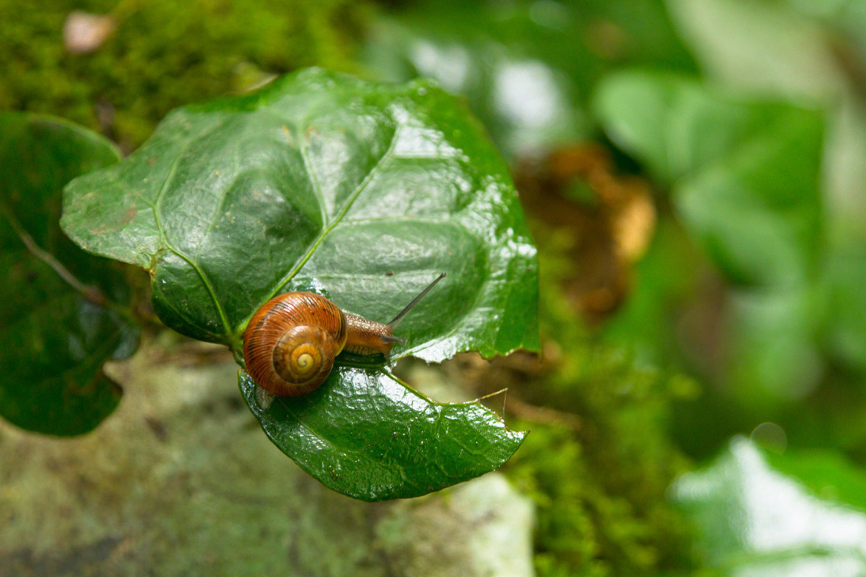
Input: Grasp planning: width of the large green leaf located at [333, 232]?
Output: Approx. 2.9 inches
